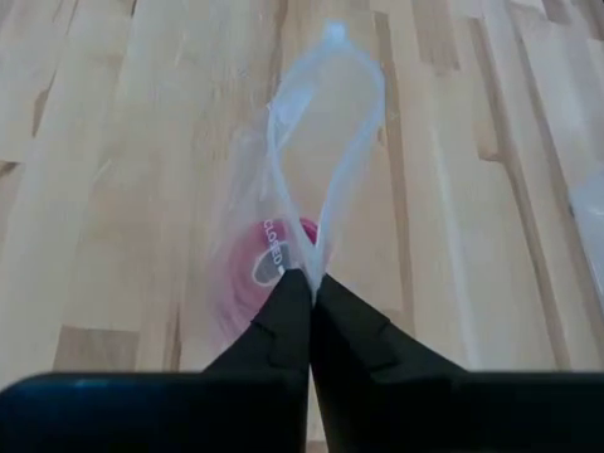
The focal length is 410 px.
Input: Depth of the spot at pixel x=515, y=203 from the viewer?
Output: It's roughly 36.3 centimeters from the lens.
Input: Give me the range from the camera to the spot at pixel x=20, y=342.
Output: Its depth is about 21.5 centimeters.
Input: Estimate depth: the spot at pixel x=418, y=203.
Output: Roughly 33.3 centimeters from the viewpoint.
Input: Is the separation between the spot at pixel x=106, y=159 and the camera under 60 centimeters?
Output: yes
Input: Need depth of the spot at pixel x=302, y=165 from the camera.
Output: Looks like 31.6 centimeters.
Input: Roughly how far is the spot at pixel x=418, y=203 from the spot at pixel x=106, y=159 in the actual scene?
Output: The distance is about 23.7 centimeters.
